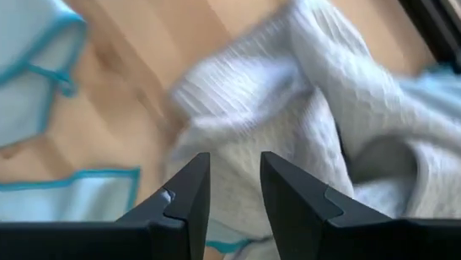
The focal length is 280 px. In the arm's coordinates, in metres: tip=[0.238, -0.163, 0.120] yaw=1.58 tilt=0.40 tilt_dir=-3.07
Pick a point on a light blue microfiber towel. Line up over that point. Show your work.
Light blue microfiber towel: at (16, 31)
Spot straight below the gripper: (237, 155)
Error right in the picture ≈ -0.171 m
Error up in the picture ≈ 0.092 m
Picture right, in the arm's axes = (cos(yaw), sin(yaw)) = (cos(1.58), sin(1.58)) = (-0.009, 1.000)
Picture up, in the arm's axes = (-sin(yaw), cos(yaw)) = (-1.000, -0.009)
Move = error right × picture right + error up × picture up = -0.171 × (-0.009, 1.000) + 0.092 × (-1.000, -0.009) = (-0.090, -0.172) m
Target = tip + move = (0.238, -0.163) + (-0.090, -0.172) = (0.148, -0.335) m
Distance to move = √((-0.090)² + (-0.172)²) = 0.194 m
Lined up before moving (within 0.02 m)? 0.194 ≥ 0.02, so no
